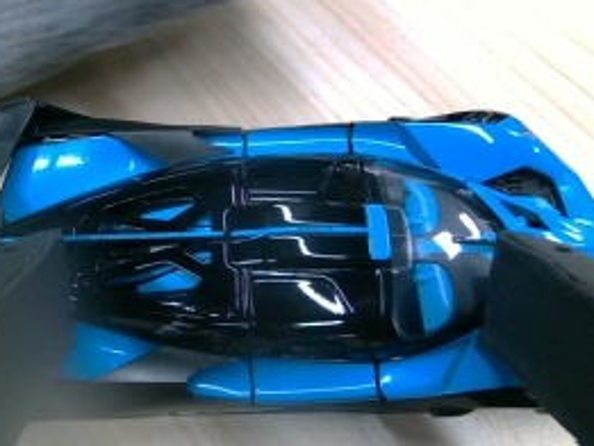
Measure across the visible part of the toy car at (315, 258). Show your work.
Real span ≈ 6.2 cm
Edges: (314, 404), (317, 127)
Apparent span = √((317 − 314)² + (404 − 127)²) = 277 px
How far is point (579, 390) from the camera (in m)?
0.070
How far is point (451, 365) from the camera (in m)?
0.096
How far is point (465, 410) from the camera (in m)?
0.097
